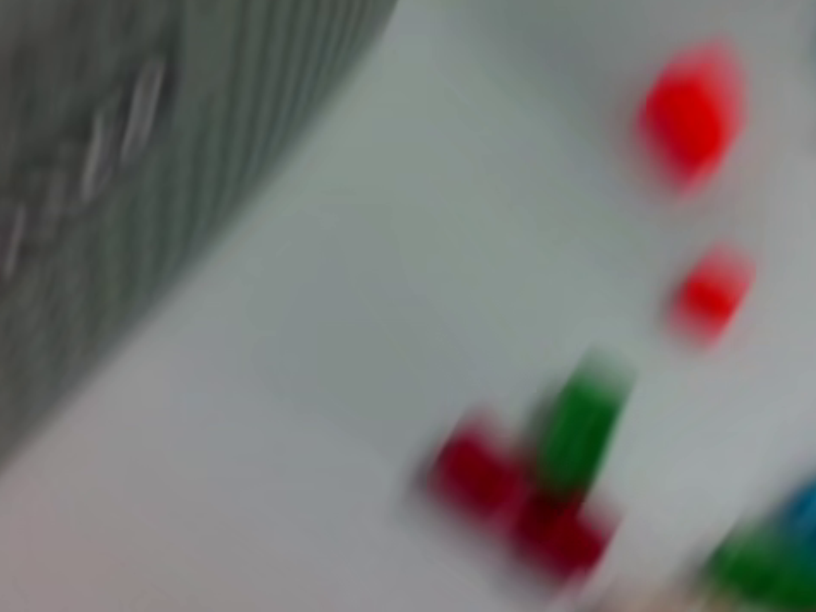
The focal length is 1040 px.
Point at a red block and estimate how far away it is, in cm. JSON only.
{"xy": [558, 537], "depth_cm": 26.7}
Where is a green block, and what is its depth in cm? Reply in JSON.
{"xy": [588, 405], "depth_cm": 28.4}
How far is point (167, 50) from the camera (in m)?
0.175
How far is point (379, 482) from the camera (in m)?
0.266
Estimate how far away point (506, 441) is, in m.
0.276
